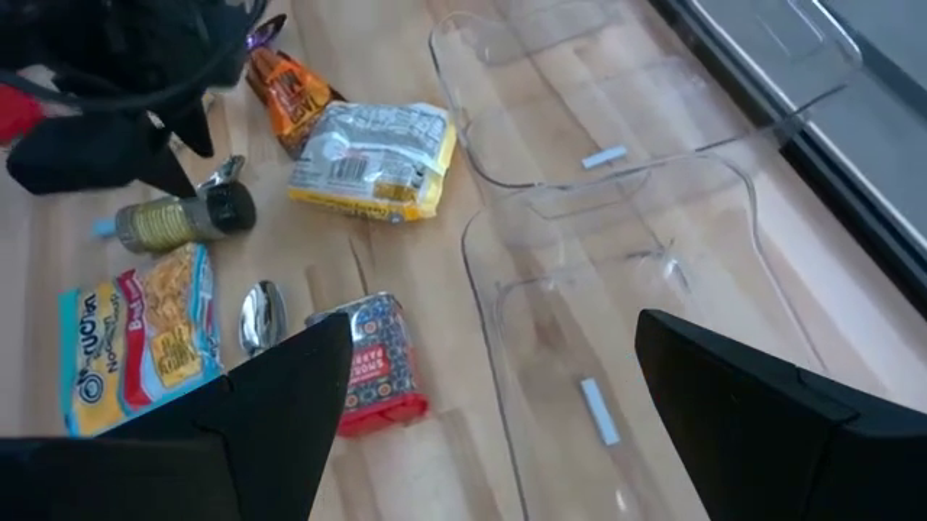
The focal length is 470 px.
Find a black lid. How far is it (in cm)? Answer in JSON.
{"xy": [229, 203], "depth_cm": 39.5}
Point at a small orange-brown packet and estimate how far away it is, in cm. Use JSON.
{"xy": [294, 93], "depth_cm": 46.6}
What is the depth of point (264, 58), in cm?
47.0
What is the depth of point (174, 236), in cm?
39.5
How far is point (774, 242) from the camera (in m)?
0.354
